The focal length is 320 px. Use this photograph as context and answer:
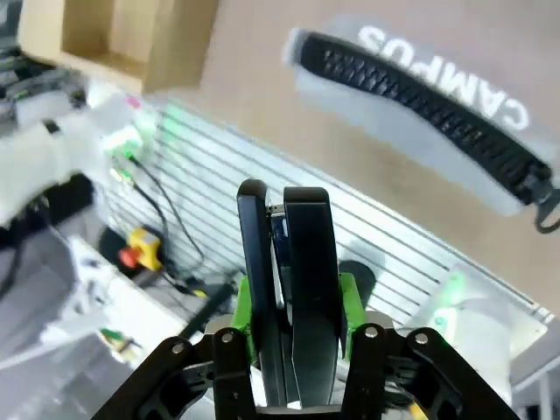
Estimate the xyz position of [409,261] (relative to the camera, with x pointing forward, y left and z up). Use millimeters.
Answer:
(479, -207, -72)

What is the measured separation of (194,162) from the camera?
0.583 m

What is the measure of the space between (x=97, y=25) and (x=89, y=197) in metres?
2.016

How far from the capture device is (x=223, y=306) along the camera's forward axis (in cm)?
51.5

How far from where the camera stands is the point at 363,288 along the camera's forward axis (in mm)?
496

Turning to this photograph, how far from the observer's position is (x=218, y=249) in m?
0.664

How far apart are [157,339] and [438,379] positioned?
2.824 ft

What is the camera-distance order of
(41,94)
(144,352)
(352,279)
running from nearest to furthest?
(352,279)
(144,352)
(41,94)

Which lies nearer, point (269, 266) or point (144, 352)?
point (269, 266)

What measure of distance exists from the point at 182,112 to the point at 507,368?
68.7cm

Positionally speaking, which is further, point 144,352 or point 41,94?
point 41,94

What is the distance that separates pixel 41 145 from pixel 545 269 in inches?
28.77

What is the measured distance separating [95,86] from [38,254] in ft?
9.784

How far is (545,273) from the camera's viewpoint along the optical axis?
0.251 meters

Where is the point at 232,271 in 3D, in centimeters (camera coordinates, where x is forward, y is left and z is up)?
(67.4, 10.4, -11.9)

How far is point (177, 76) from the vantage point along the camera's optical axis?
297 millimetres

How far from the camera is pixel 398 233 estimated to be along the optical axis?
466 mm

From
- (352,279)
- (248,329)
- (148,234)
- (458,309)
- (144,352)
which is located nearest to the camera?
(248,329)

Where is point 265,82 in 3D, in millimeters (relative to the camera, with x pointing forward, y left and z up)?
(305, 15, 136)

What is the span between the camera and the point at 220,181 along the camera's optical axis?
1.893ft

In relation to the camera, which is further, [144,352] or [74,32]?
[144,352]

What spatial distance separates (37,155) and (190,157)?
28.8cm

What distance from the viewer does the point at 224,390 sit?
0.260 feet
